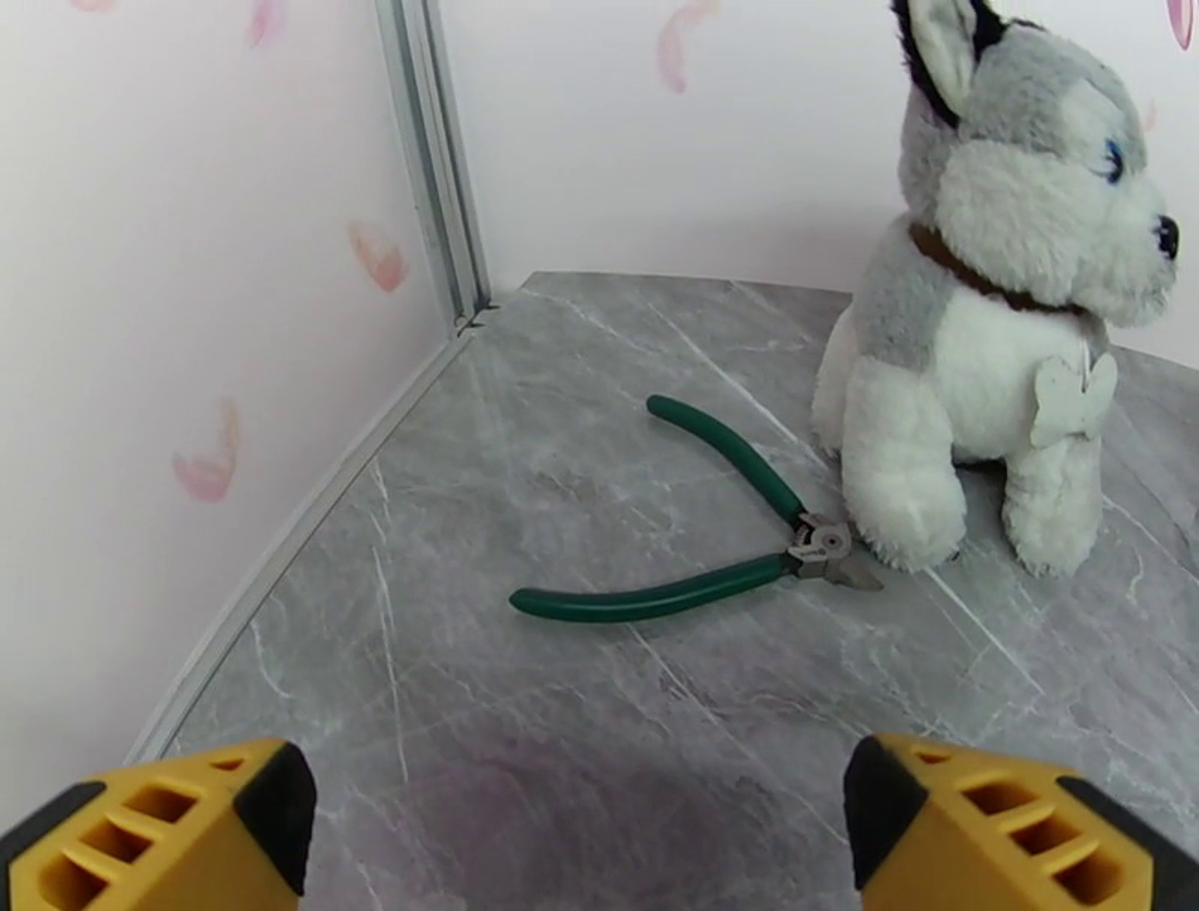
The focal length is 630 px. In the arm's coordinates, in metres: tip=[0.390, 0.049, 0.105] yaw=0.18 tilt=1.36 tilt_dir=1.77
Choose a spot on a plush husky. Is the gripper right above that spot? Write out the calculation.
Plush husky: pixel (1034, 238)
Where the gripper would land: (621, 892)
Error right in the picture ≈ 0.138 m
Error up in the picture ≈ 0.111 m
Picture right, in the arm's axes = (cos(yaw), sin(yaw)) = (cos(0.18), sin(0.18)) = (0.984, 0.179)
Picture up, in the arm's axes = (-sin(yaw), cos(yaw)) = (-0.179, 0.984)
Move = error right * picture right + error up * picture up = 0.138 * (0.984, 0.179) + 0.111 * (-0.179, 0.984) = (0.116, 0.134) m
Goal = tip + move = (0.390, 0.049) + (0.116, 0.134) = (0.506, 0.183) m
Distance to move = sqrt(0.116^2 + 0.134^2) = 0.177 m
Lined up (within 0.02 m)? 0.177 >= 0.02, so no
